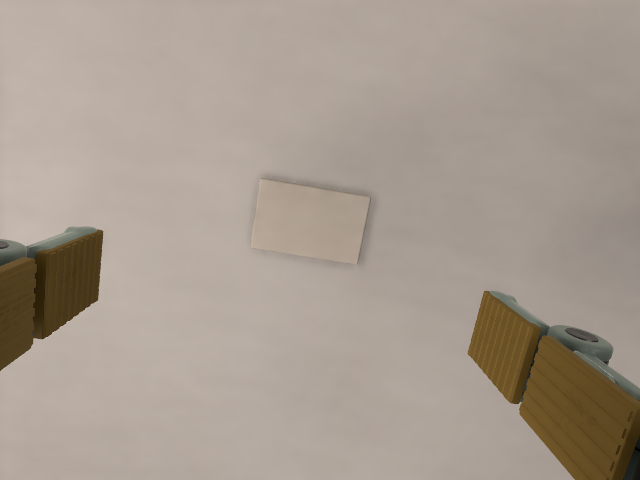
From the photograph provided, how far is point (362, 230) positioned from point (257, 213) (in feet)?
0.219

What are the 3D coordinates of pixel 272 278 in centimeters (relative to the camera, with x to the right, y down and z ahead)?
(-3.1, 2.5, 28.7)

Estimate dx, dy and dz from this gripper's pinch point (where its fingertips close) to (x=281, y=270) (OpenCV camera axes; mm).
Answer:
(-14, -5, 88)

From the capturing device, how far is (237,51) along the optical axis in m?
0.256

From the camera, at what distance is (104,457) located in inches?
12.17

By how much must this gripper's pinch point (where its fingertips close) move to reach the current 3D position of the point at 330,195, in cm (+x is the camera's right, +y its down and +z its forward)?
(1.8, -5.3, 7.6)

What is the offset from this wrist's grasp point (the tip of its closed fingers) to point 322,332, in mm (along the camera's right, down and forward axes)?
(13, 37, 98)

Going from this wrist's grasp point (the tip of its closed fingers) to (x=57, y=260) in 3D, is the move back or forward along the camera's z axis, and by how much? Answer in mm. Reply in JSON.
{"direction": "back", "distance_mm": 42}

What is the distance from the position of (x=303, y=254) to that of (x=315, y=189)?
1.65 inches

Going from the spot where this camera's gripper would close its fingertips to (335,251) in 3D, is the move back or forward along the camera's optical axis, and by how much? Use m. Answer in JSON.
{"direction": "forward", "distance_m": 0.084}

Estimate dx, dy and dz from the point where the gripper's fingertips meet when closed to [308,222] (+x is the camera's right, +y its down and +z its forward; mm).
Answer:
(4, -36, 79)

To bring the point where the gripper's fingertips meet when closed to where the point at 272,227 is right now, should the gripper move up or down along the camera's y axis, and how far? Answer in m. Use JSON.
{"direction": "up", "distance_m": 0.033}

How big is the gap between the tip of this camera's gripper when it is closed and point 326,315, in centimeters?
10.0

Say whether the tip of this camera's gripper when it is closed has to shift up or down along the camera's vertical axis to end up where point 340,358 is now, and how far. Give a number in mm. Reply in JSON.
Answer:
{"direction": "down", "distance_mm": 56}

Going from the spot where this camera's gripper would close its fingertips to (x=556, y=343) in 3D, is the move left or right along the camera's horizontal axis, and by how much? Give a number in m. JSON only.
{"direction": "right", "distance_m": 0.092}

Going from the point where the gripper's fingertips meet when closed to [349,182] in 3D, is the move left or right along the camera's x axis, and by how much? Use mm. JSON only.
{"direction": "right", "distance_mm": 30}

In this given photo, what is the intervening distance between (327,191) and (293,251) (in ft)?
0.143

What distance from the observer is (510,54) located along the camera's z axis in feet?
0.865

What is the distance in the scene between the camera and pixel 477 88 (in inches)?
10.51

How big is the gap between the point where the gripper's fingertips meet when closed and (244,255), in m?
0.093
